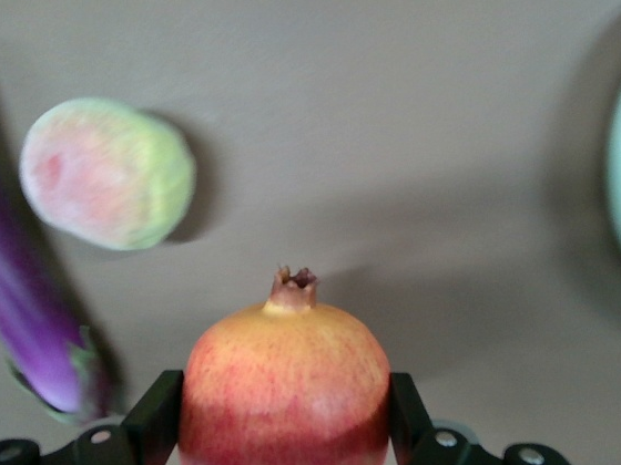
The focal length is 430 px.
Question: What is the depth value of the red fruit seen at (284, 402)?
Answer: Approximately 12.4 cm.

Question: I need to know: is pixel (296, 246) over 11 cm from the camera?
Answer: Yes

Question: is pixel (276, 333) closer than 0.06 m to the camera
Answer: No

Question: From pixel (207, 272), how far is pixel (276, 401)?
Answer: Straight line: 14.9 cm.

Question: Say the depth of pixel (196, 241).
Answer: The camera is 25.9 cm from pixel (196, 241).

